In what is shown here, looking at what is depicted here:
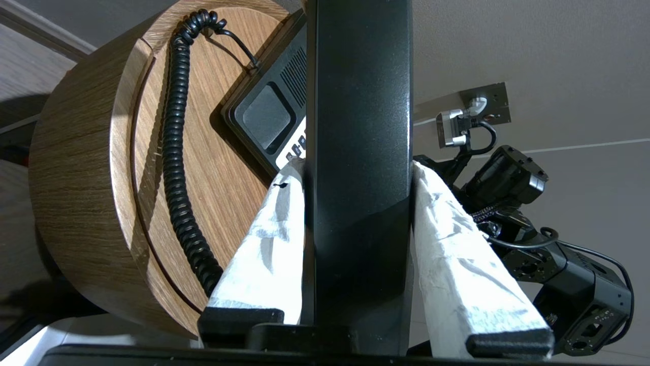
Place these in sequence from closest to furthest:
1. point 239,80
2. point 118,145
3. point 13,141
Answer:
point 118,145
point 239,80
point 13,141

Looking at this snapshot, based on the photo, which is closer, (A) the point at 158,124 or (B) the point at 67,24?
(A) the point at 158,124

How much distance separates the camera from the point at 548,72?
614 millimetres

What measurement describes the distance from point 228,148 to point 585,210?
0.845 m

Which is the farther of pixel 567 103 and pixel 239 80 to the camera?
pixel 567 103

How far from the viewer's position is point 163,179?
0.840ft

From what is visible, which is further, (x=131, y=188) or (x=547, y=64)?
(x=547, y=64)

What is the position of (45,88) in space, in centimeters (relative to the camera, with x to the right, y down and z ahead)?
(-51.1, -17.7, 59.4)

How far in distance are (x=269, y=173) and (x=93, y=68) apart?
174 millimetres

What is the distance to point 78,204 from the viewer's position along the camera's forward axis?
0.259 meters

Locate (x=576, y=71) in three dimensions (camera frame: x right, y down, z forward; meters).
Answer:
(0.448, -0.208, 0.604)

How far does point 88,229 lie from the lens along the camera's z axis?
0.854 feet

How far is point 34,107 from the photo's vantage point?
0.585m

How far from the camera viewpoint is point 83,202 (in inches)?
10.08

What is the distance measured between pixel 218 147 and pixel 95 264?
5.56 inches

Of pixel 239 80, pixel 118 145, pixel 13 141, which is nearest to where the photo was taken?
pixel 118 145

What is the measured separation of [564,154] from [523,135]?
0.437 ft

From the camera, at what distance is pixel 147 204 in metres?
0.255

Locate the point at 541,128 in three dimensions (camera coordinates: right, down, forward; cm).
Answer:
(50.4, -13.9, 79.1)

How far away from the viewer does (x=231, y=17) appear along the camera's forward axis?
0.330 m

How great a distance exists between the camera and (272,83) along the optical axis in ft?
1.084

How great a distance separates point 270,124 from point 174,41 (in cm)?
10.8

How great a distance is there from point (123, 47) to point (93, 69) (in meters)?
0.036
